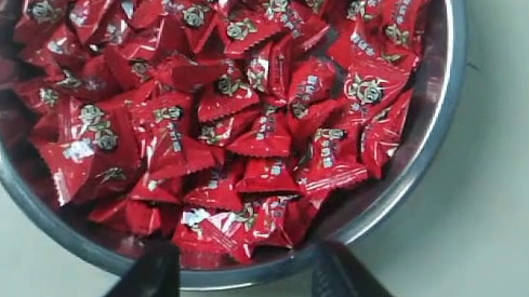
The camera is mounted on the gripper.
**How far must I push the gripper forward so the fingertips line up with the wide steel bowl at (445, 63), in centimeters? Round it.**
13 centimeters

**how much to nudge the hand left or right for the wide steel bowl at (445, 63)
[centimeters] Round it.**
Right by 9 centimeters

